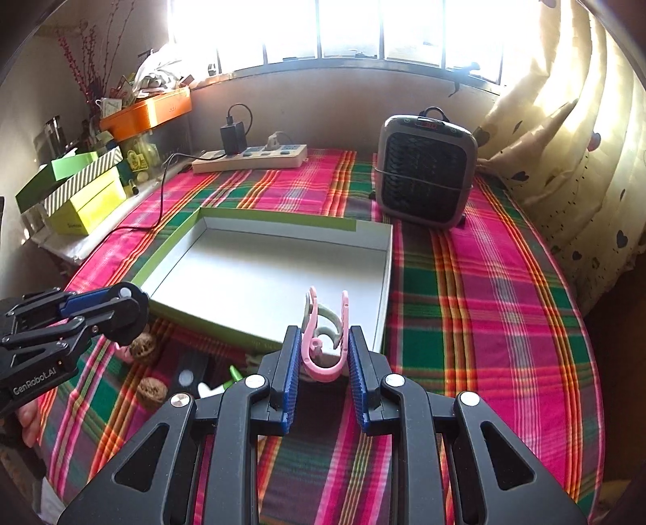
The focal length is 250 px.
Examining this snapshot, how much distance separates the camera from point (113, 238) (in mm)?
325

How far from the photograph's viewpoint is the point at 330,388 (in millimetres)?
167

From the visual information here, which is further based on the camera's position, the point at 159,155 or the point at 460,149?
the point at 159,155

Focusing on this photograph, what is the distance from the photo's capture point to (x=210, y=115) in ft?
1.764

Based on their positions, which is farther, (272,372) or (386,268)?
(386,268)

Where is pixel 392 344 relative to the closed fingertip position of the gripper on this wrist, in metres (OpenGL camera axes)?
(0.057, -0.023, -0.060)

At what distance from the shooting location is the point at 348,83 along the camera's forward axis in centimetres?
43.3

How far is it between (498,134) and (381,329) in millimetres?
485

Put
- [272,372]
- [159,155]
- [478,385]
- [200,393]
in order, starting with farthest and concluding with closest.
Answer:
[159,155]
[478,385]
[200,393]
[272,372]

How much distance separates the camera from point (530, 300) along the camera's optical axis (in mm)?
205

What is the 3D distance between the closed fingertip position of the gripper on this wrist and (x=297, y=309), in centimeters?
8.9

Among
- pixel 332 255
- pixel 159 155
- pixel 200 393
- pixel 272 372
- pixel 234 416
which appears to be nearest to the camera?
pixel 234 416

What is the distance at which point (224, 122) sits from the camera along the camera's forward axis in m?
0.551

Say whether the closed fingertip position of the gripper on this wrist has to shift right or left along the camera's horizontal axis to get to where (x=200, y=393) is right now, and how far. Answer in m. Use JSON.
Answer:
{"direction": "left", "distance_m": 0.080}

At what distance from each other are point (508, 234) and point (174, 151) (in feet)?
2.548

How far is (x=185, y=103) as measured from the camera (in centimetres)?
47.1

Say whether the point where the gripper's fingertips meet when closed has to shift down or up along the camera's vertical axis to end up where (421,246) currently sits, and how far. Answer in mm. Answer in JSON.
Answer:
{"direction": "up", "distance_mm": 64}

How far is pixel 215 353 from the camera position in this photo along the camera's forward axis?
187mm

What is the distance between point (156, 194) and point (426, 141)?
1.650ft

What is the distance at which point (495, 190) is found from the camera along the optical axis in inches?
15.44

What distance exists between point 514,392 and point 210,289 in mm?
303

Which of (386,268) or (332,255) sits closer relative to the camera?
(386,268)

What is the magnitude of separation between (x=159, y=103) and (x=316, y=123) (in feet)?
1.288

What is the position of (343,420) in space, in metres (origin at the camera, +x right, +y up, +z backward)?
(0.016, -0.104, -0.149)

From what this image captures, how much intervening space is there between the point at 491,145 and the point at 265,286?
19.85 inches

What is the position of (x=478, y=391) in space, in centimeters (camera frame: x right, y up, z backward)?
(12.4, -9.6, -15.1)

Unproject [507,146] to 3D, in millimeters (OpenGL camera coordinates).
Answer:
(382, 255, -354)
